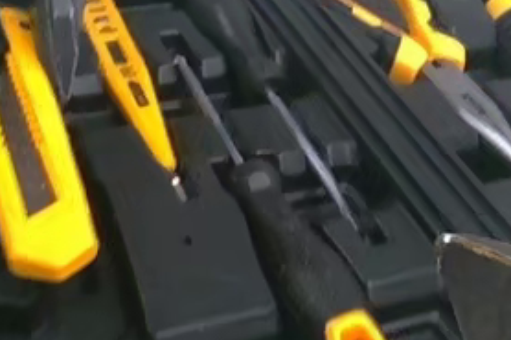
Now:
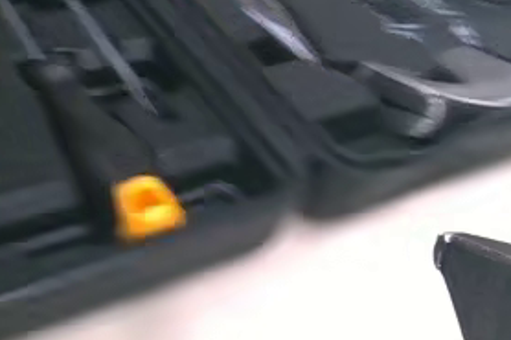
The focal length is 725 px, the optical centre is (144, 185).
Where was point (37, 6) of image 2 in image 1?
[237, 102]
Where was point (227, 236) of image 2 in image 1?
out of view
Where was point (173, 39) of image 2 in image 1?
[381, 145]
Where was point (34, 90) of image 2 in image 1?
[233, 199]
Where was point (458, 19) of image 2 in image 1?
out of view
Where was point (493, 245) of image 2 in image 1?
on the gripper
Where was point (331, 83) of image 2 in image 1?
out of view
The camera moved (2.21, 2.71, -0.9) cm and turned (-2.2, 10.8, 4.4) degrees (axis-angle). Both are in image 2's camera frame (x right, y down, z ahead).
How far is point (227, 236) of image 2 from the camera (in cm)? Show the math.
In image 1: out of view, so can't triangulate
Estimated depth ≈ 22.0 cm
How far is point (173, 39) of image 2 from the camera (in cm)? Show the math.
In image 1: (381, 145)
Lens distortion: small
With the camera's turn undone = (381, 145) rotated by (2.2, -10.8, -4.4) degrees = (233, 107)
Disparity in y = 107 - 39 = 68 px
Pixels from centre = 107 - 185 = -78 px
Depth = (focal length × move down - pixels from centre × move ahead) / disparity = (725 × 2.71 - (-78) × (-0.9)) / 68 = (1964.75 - 70.2) / 68 = 1894.55 / 68 = 27.9 cm
